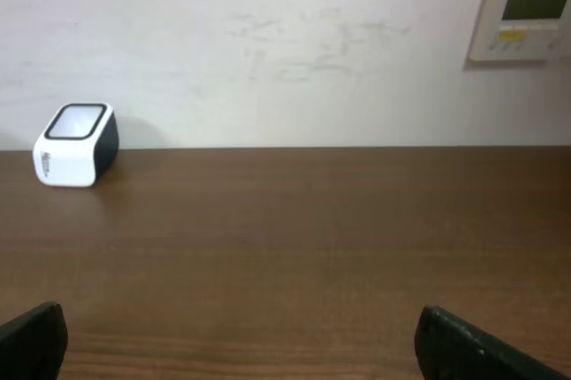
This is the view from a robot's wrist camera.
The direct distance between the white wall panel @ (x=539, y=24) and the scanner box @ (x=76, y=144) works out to 0.694 m.
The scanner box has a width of 0.117 m.
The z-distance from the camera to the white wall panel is 0.532 m.
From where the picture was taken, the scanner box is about 0.497 m away.
